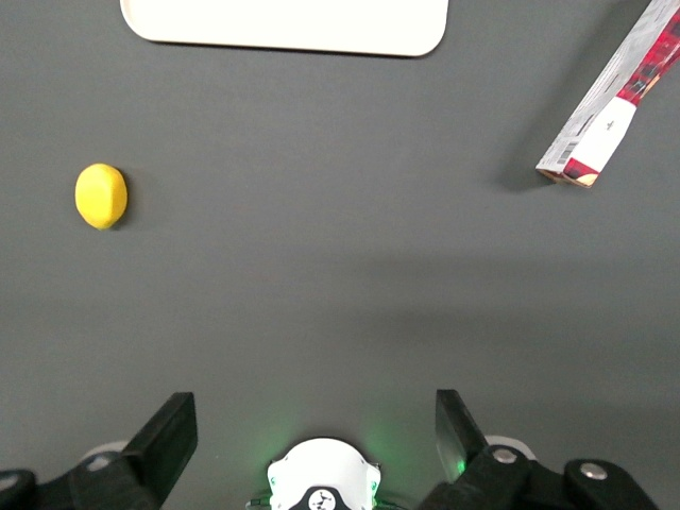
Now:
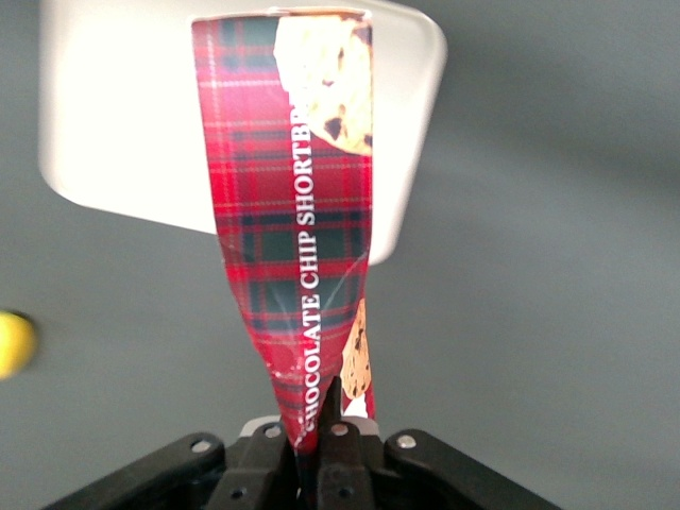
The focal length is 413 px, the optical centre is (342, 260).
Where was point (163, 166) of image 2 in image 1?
out of view
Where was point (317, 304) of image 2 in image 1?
out of view
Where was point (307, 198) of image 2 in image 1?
out of view
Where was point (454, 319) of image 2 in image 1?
[538, 92]
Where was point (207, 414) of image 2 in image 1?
[316, 236]
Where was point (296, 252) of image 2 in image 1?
out of view
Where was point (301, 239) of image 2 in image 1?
out of view
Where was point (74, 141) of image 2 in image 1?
out of view
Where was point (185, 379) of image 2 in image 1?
[291, 203]
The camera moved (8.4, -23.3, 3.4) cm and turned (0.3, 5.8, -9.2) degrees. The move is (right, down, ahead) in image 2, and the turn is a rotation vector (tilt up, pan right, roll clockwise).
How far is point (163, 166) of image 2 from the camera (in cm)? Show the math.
Match in image 1: out of view, so can't triangulate
Depth by eye ≈ 43.0 cm
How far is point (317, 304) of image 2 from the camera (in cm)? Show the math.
Match in image 1: out of view, so can't triangulate
Depth by eye ≈ 10.2 cm
